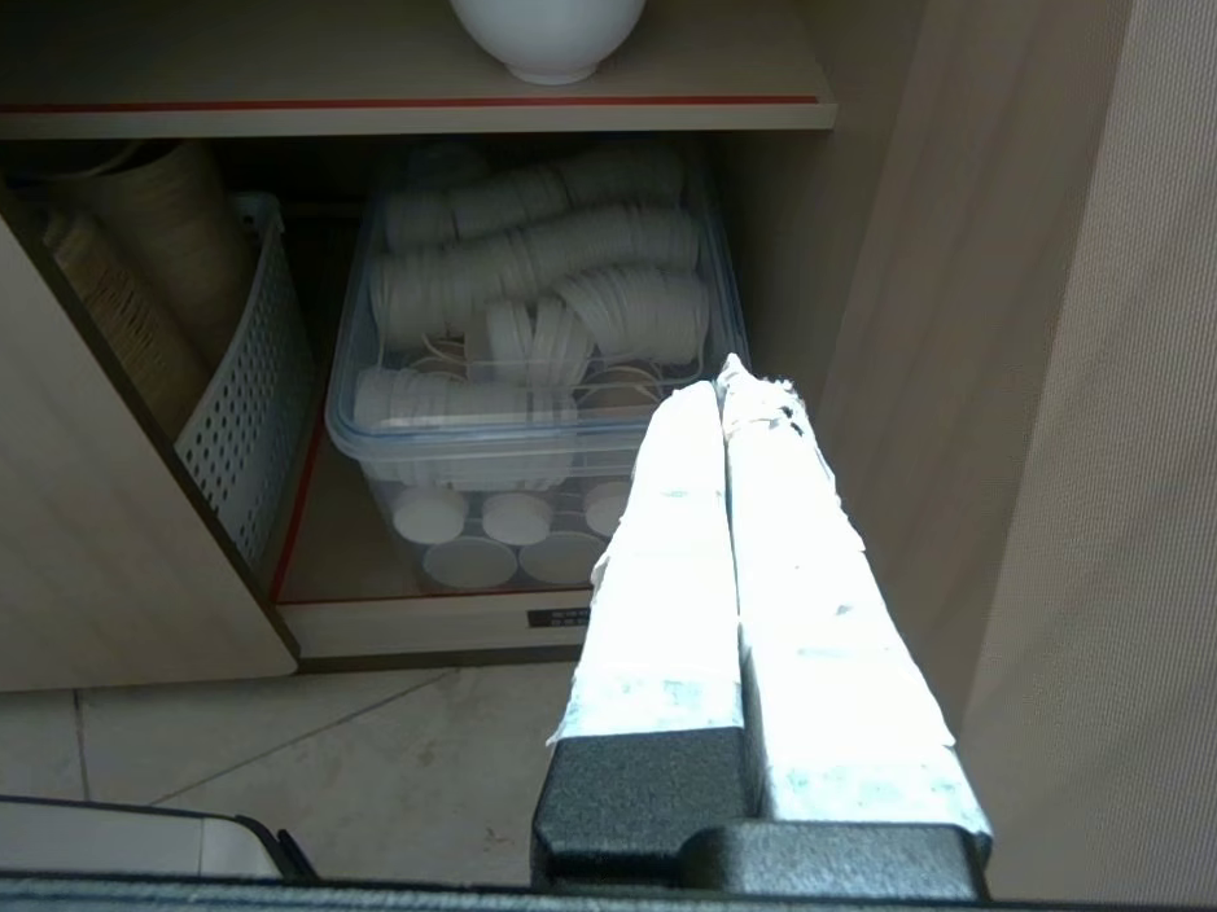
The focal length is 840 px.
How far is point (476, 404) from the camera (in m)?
0.60
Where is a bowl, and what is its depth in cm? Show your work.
Location: (548, 22)
Opposite edges: (467, 32), (630, 32)
Span in pixels = 630 − 467 = 163 px
Actual span ≈ 9.1 cm
Distance = focal length × actual span / span in pixels = 840 × 9.1 / 163 = 46.9 cm
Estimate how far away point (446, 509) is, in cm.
66.3
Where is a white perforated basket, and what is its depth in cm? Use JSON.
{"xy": [249, 424], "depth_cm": 70.2}
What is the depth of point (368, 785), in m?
0.72
